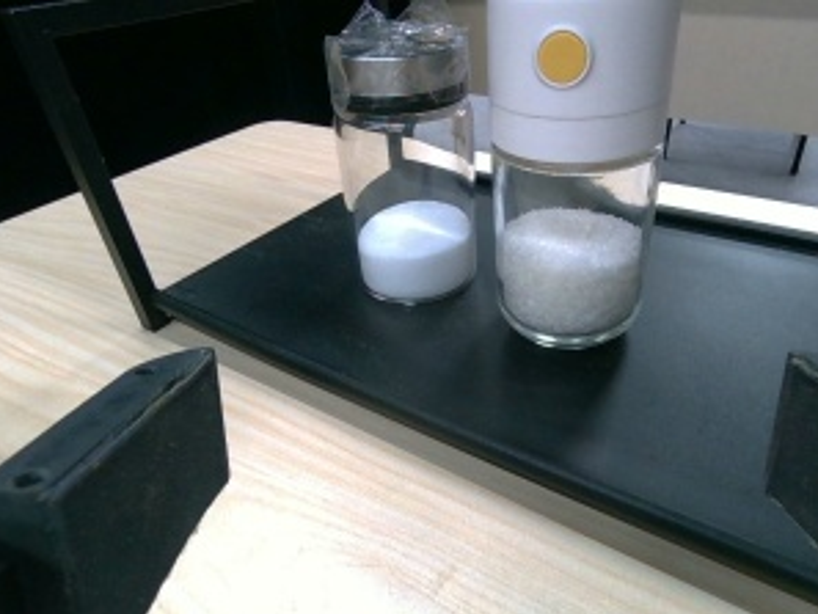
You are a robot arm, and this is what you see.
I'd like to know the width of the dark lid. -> 2.8 cm.
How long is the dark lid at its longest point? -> 5.3 cm.
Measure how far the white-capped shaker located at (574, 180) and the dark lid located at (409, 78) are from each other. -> 7.5 cm.
